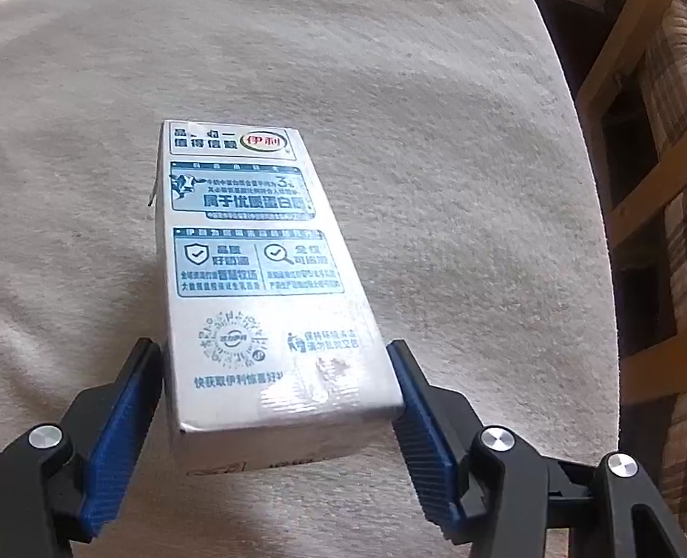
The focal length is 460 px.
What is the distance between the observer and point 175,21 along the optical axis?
0.227 metres

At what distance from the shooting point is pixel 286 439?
9.3 cm

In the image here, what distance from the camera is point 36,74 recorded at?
0.211 meters

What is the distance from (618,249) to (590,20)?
303mm

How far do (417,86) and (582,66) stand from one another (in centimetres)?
47.4

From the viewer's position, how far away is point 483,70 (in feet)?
0.724

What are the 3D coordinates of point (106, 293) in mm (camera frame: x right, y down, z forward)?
(-96, 7, 169)

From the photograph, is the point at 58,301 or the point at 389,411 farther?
the point at 58,301

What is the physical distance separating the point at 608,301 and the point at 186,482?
0.187m

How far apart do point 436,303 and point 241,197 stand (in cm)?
9.2

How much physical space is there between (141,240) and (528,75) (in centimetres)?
21.9

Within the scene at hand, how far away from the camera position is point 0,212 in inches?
7.01

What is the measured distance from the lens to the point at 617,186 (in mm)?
457

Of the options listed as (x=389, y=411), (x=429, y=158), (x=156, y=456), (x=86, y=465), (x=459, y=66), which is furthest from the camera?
(x=459, y=66)

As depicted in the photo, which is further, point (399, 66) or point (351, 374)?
point (399, 66)

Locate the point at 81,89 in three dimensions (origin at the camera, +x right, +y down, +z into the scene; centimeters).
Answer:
(-14.3, -10.5, 20.6)

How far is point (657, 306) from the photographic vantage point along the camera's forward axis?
1.211 feet

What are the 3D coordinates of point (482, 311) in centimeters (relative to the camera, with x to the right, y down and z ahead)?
(5.5, 1.4, 17.5)

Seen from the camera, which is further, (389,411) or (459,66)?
(459,66)

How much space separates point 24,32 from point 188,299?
283mm

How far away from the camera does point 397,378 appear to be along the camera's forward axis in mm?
107

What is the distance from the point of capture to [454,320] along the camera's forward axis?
17.3 cm

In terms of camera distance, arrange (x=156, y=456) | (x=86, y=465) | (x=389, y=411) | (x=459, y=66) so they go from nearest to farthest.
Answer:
(x=86, y=465) < (x=389, y=411) < (x=156, y=456) < (x=459, y=66)
